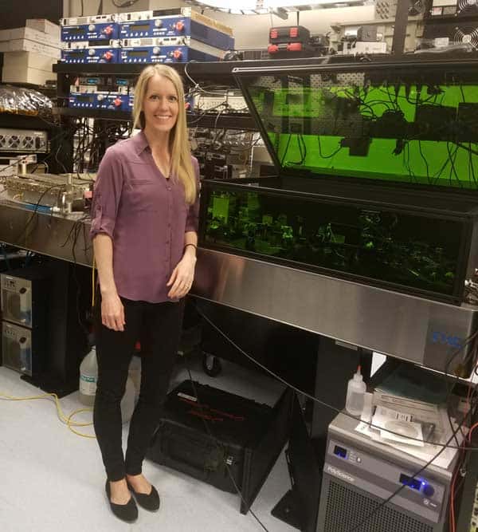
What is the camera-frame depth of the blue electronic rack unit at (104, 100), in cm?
240.4
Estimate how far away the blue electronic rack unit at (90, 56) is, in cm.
237.7
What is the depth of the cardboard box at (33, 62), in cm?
306.8
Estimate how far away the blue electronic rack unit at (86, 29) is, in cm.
236.5
